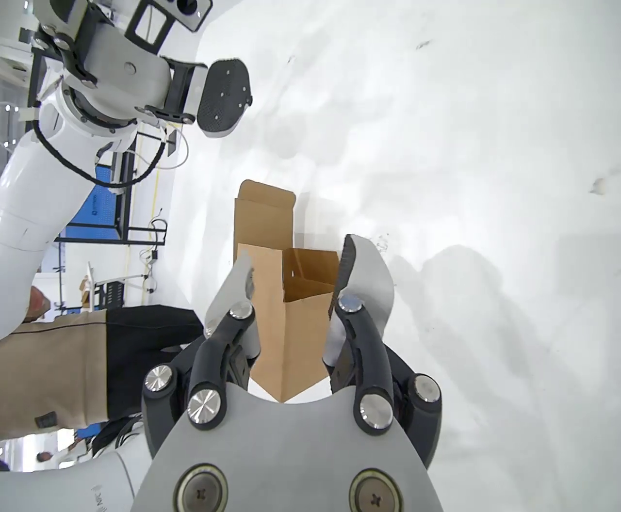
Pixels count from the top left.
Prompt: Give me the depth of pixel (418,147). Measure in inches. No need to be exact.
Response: 7 inches

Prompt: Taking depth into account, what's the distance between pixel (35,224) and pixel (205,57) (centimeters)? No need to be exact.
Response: 46 centimeters

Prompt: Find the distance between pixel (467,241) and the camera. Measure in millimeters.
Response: 155 millimeters

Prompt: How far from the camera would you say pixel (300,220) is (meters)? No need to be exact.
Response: 0.28 meters

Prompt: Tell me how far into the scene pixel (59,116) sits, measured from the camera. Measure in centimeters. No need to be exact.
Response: 22 centimeters

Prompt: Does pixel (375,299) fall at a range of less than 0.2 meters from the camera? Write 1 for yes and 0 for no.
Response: 1

